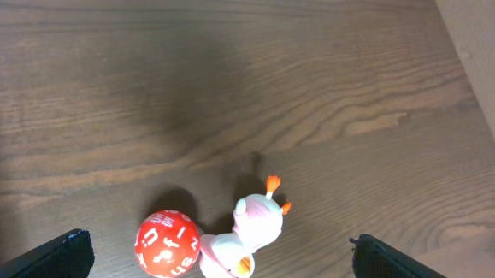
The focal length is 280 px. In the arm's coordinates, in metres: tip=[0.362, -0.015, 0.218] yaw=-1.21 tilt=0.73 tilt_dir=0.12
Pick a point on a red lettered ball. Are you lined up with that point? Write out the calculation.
Red lettered ball: pixel (168, 244)
Where the gripper would land if lowered straight down: (181, 240)
Offset right in the picture ≈ -0.011 m
Offset up in the picture ≈ -0.003 m
Picture right, in the arm's axes = (cos(yaw), sin(yaw)) = (cos(-1.21), sin(-1.21)) = (0.353, -0.936)
Picture up, in the arm's axes = (-sin(yaw), cos(yaw)) = (0.936, 0.353)
Move = offset right × picture right + offset up × picture up = -0.011 × (0.353, -0.936) + (-0.003) × (0.936, 0.353) = (-0.007, 0.009) m
New position = tip + move = (0.362, -0.015) + (-0.007, 0.009) = (0.355, -0.006) m
Distance to move = √((-0.007)² + 0.009²) = 0.011 m
Lined up (within 0.02 m)? 0.011 < 0.02, so yes
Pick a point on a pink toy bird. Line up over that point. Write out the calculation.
Pink toy bird: pixel (246, 235)
Where the gripper would land if lowered straight down: (181, 240)
Offset right in the picture ≈ 0.068 m
Offset up in the picture ≈ 0.003 m
Picture right, in the arm's axes = (cos(yaw), sin(yaw)) = (cos(-1.21), sin(-1.21)) = (0.353, -0.936)
Picture up, in the arm's axes = (-sin(yaw), cos(yaw)) = (0.936, 0.353)
Move = offset right × picture right + offset up × picture up = 0.068 × (0.353, -0.936) + 0.003 × (0.936, 0.353) = (0.027, -0.063) m
New position = tip + move = (0.362, -0.015) + (0.027, -0.063) = (0.389, -0.078) m
Distance to move = √(0.027² + (-0.063)²) = 0.069 m
Lined up before the move (within 0.02 m)? 0.069 ≥ 0.02, so no
